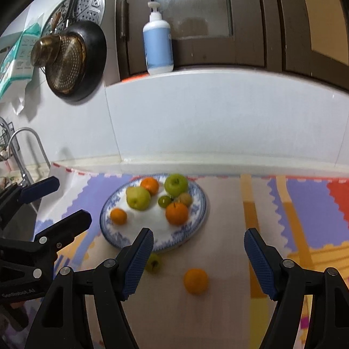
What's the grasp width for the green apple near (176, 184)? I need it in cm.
4.9 cm
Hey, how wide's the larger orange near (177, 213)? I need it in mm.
roughly 40 mm
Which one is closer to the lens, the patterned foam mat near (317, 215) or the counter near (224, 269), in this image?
The closer one is the counter.
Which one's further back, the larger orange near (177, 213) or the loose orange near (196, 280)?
The more distant is the larger orange.
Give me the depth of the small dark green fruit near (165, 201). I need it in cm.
I'd say 31.2 cm.
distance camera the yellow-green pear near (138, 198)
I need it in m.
It's 0.298 m away.
